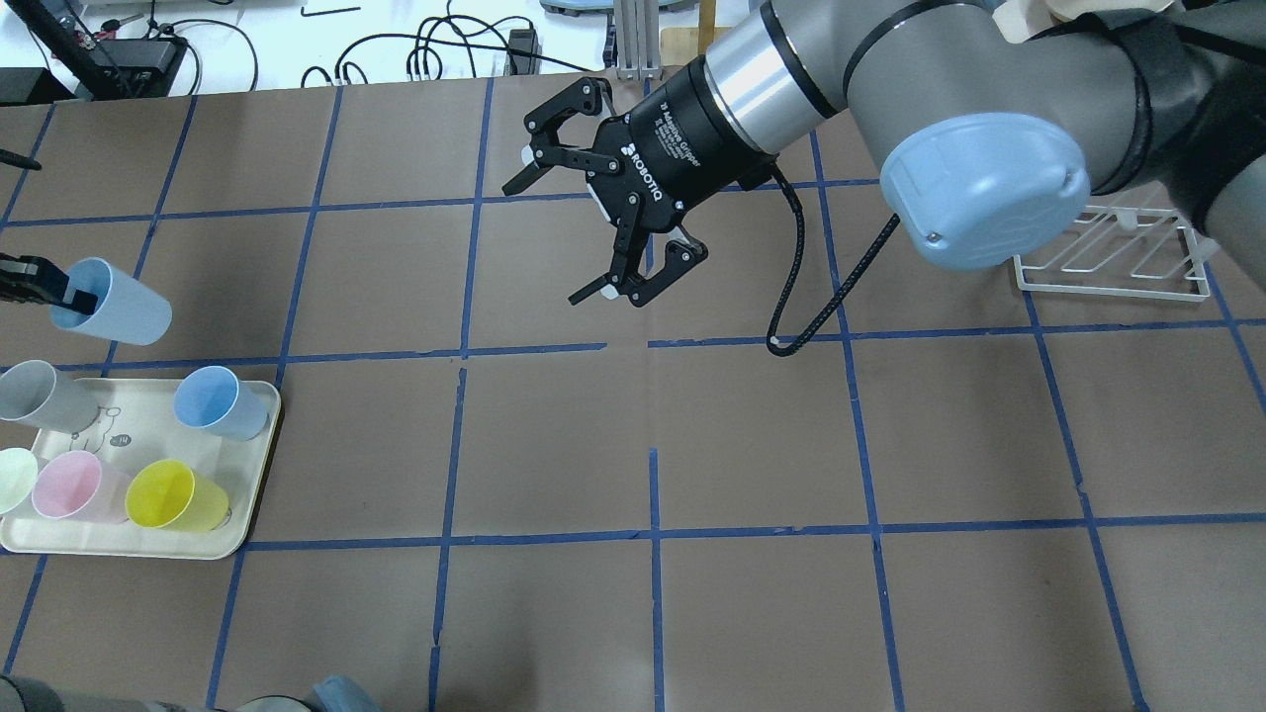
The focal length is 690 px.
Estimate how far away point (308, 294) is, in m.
0.944
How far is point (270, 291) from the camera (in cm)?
94.9
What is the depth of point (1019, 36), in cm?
31.7
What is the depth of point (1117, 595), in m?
0.736
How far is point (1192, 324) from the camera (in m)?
0.860
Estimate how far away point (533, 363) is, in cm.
87.8
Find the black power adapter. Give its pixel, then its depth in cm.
(523, 55), 118.5 cm
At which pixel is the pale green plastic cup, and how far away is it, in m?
(19, 473), 0.801 m
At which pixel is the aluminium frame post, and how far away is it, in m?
(637, 22), 0.973 m
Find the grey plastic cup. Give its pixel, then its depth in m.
(32, 392), 0.851 m
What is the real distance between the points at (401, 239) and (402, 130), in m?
0.199
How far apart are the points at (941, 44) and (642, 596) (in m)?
0.619
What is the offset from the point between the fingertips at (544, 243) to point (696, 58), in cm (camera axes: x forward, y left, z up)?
-10.4, -10.3, 9.2
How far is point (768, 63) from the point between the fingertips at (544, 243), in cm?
20.8
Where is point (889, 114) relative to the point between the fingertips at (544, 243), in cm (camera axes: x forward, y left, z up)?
-19.1, -18.5, 2.9
